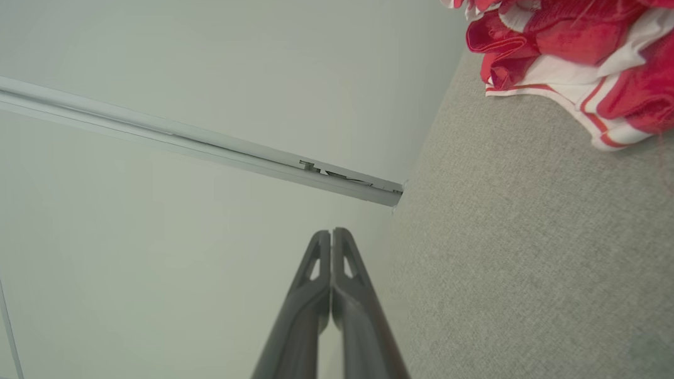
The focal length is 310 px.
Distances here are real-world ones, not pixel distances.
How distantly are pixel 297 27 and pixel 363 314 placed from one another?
0.69m

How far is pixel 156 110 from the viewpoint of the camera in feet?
2.23

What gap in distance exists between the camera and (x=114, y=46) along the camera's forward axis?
2.044 ft

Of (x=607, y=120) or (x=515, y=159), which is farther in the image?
(x=515, y=159)

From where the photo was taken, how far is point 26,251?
30.57 inches

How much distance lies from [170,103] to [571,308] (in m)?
0.76

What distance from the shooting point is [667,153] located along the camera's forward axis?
0.14m

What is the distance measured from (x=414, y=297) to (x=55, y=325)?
1.15 metres

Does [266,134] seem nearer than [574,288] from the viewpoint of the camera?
No

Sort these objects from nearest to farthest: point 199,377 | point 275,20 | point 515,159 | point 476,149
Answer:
point 515,159 < point 476,149 < point 275,20 < point 199,377

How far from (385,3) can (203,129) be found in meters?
0.47

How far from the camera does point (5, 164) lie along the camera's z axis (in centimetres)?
68.7

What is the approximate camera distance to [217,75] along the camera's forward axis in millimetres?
667

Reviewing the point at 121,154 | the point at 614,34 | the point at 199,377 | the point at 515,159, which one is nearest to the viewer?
the point at 614,34

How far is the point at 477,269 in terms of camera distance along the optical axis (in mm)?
227

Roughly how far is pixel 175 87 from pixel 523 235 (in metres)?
0.71

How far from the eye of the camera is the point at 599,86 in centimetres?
16.8

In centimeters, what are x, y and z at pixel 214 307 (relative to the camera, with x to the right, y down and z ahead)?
(-37.1, 35.5, 89.1)

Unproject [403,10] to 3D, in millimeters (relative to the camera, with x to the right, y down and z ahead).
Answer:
(134, -363, 649)

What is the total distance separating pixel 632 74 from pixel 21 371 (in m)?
1.60

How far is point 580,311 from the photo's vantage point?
150 mm

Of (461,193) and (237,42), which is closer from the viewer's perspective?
(461,193)

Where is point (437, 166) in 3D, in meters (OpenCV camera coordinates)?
(0.111, -0.025, 0.350)
